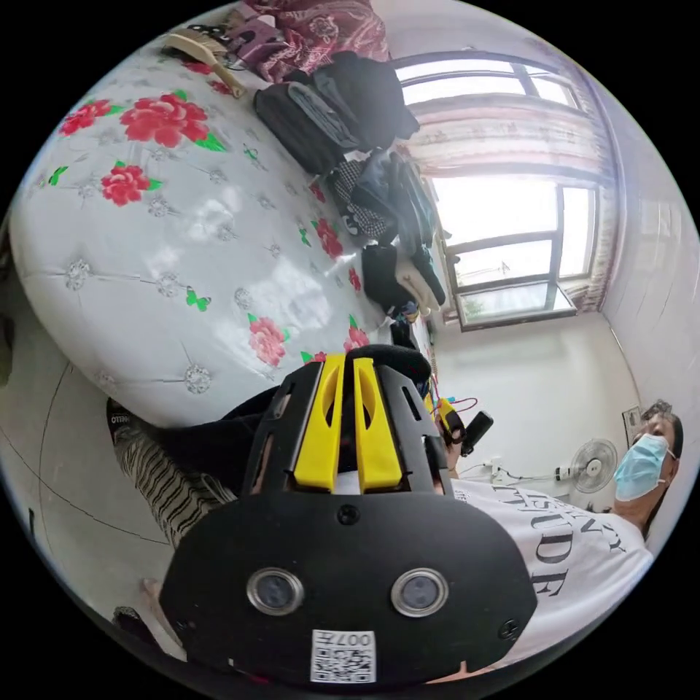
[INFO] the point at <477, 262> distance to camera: 83.7 inches
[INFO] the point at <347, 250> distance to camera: 27.8 inches
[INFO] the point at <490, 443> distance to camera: 71.3 inches
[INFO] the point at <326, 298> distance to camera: 21.1 inches
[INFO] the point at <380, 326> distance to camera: 35.4 inches
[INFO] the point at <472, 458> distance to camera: 72.4 inches
